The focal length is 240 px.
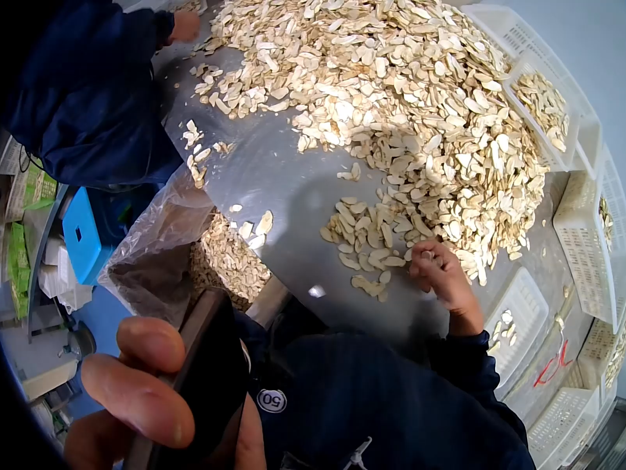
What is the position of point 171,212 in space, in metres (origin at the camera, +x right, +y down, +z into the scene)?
(-0.431, -0.065, 0.629)

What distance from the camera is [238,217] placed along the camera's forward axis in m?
0.417

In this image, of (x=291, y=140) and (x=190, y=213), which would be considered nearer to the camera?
(x=291, y=140)

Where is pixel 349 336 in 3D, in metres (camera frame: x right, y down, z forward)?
(0.046, 0.135, 0.296)

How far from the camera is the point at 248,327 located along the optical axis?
0.810 feet

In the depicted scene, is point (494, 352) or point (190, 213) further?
point (190, 213)

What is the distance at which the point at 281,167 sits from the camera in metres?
0.425

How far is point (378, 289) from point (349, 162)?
24.1 centimetres

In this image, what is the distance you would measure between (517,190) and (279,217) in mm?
452

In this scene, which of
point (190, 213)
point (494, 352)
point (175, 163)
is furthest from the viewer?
point (190, 213)

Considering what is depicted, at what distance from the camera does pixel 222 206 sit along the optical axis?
0.422 metres

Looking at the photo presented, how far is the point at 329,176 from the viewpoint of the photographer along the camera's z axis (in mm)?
426

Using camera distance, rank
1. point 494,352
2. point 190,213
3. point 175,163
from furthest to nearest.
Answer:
point 190,213, point 175,163, point 494,352

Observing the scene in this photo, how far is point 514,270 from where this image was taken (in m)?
0.429

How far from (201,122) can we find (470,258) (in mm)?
624

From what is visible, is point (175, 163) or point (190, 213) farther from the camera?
point (190, 213)

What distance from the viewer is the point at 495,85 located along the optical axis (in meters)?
0.251

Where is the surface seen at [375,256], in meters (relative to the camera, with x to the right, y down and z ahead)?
(0.110, 0.039, 0.412)

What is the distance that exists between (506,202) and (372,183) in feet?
0.847

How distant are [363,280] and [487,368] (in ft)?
0.905

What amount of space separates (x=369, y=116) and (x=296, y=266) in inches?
11.74

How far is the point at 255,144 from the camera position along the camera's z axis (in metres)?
0.430

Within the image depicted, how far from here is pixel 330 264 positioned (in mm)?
412
